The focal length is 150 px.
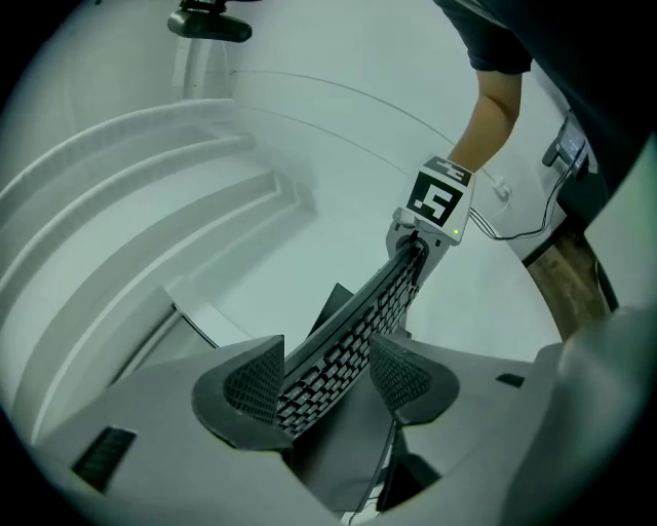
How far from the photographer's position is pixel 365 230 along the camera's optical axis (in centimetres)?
107.3

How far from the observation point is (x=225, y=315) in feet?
1.770

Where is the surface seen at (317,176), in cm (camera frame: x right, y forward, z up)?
(-7.9, 100.5, 60.8)

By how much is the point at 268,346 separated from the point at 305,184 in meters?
1.182

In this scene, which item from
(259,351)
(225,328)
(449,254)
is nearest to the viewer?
(259,351)

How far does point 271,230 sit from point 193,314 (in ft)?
2.020

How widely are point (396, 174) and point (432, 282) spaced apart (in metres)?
0.672

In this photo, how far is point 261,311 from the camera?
60.8 cm

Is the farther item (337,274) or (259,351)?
(337,274)

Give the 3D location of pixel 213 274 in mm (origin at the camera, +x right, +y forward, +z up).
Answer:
(-529, 614, -55)

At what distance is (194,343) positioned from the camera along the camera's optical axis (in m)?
0.557

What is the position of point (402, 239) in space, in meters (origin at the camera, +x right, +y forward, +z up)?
(0.123, 0.243, 0.038)

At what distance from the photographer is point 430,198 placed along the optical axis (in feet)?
0.500

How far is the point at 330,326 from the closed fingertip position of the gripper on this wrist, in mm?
28

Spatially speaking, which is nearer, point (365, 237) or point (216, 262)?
point (216, 262)

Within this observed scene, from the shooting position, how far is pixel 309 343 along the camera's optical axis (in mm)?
123

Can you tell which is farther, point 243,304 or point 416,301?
point 416,301

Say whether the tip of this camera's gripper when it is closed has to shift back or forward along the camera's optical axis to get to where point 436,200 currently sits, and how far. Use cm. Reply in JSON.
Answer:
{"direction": "forward", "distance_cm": 3.9}

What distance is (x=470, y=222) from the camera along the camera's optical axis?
71.3 cm

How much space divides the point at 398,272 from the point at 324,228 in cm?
95.0

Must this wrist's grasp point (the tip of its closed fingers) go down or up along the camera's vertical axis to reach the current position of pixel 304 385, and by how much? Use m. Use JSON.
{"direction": "down", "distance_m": 0.054}

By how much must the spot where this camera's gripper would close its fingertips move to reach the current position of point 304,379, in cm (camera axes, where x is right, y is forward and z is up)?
(-2.9, 0.2, -4.5)

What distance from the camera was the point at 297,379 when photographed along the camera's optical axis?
0.108 meters

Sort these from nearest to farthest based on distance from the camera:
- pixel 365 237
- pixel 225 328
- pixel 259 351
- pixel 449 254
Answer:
pixel 259 351 < pixel 225 328 < pixel 449 254 < pixel 365 237

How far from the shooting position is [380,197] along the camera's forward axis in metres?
0.931

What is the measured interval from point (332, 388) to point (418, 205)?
23.9cm

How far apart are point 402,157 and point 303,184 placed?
2.290ft
